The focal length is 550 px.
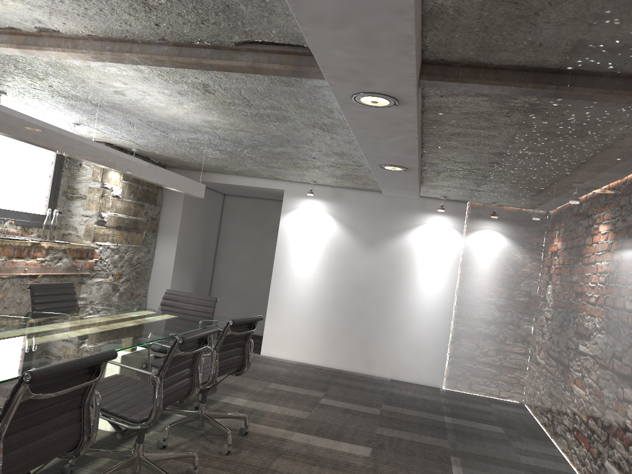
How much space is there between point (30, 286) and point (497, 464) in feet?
10.2

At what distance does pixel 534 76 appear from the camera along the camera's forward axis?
2.16 meters

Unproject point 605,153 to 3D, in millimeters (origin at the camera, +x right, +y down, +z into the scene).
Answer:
(740, -214, 1398)

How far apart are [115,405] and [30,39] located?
1800 mm

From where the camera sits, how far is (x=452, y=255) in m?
6.29

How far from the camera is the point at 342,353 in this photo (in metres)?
6.46

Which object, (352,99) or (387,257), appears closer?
(352,99)

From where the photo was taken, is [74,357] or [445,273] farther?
[445,273]

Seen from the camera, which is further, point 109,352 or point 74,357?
point 74,357

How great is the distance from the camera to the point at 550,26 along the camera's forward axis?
1.78 m

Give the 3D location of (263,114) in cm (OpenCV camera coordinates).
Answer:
(-34, -79, 353)

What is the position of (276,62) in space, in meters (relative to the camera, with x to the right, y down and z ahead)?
(-0.17, -0.75, 2.36)

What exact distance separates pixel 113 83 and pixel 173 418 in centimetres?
231

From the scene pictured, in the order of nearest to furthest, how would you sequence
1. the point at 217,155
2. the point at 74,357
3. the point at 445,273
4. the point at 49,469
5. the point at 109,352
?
the point at 109,352
the point at 74,357
the point at 49,469
the point at 217,155
the point at 445,273

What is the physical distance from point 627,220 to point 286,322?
18.5 feet

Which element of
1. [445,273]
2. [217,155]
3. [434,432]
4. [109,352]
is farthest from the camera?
[445,273]

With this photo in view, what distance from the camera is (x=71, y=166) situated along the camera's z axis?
5.73 metres

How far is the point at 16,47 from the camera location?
2568mm

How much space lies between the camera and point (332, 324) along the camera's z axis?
650 centimetres

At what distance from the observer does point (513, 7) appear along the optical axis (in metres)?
1.70

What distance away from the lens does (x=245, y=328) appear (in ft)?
12.1

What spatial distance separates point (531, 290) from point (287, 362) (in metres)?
4.67

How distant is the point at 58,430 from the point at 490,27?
81.3 inches
